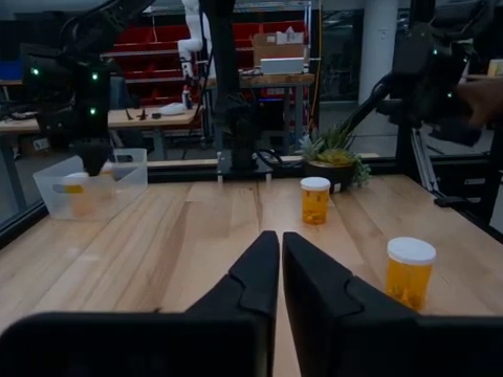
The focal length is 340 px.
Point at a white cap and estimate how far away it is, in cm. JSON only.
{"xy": [411, 251], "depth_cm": 33.7}
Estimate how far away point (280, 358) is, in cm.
30.2
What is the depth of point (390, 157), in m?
0.789
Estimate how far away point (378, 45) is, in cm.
444.1
